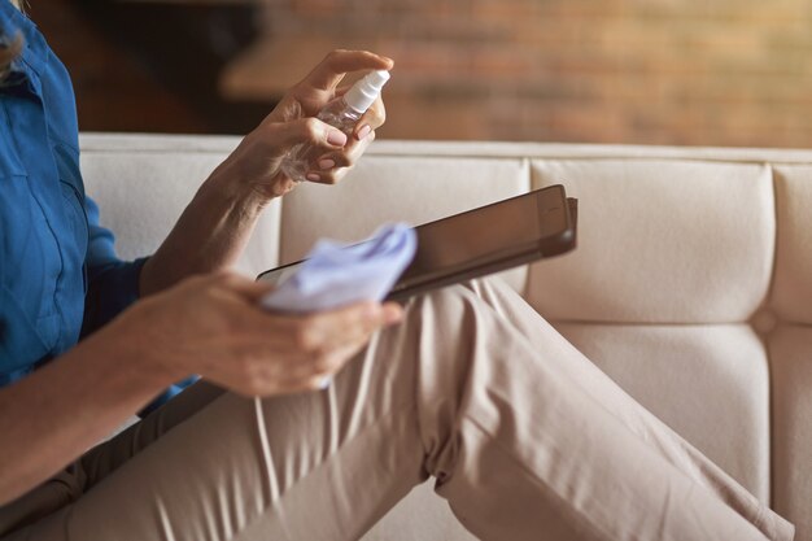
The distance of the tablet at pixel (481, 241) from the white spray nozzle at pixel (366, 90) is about 0.18 m.
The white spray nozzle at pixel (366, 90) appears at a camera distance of 1.20 m.
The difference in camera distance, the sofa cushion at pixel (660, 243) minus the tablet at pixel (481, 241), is 0.28 m.
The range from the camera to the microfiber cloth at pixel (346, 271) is 0.89 m.
